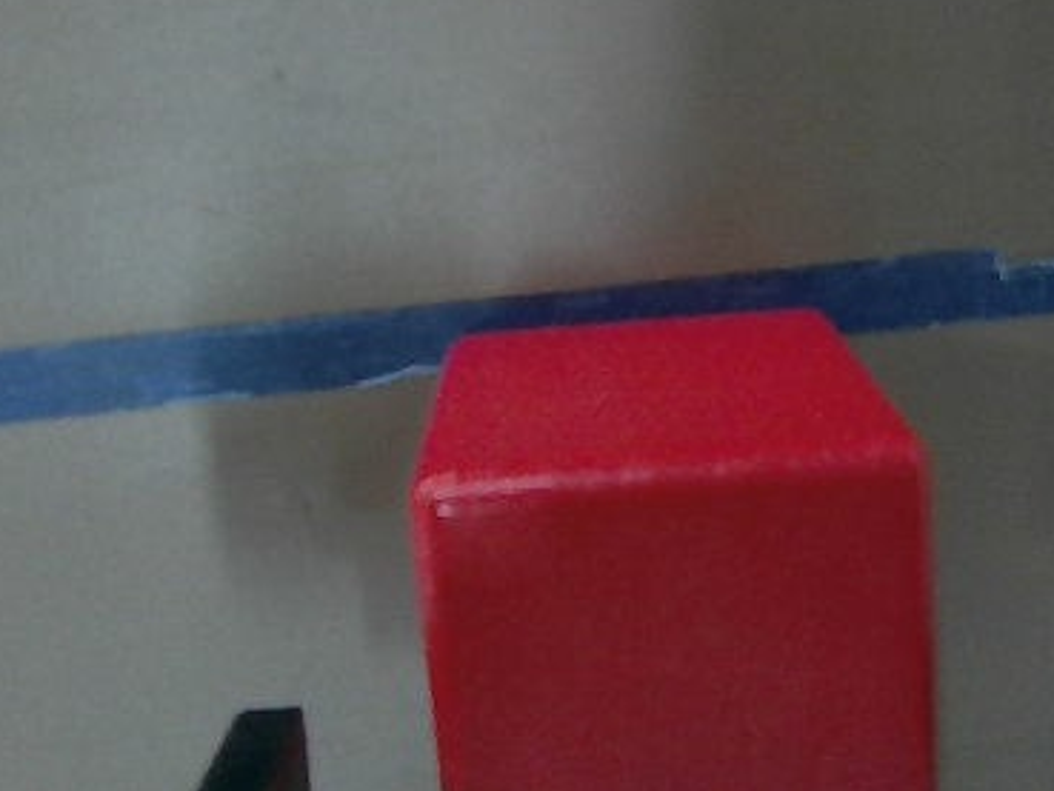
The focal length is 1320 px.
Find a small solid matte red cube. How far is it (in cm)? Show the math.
Pixel: (678, 612)
Edge pixels: (423, 635), (933, 598)
Size in the image = √((933 - 423)² + (635 - 598)²) = 511 px
Physical size ≈ 4.9 cm
Distance = focal length × physical size / size in the image = 1320 × 4.9 / 511 = 12.7 cm
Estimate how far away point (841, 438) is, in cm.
12.9
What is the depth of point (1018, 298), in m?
0.172
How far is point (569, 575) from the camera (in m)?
0.125
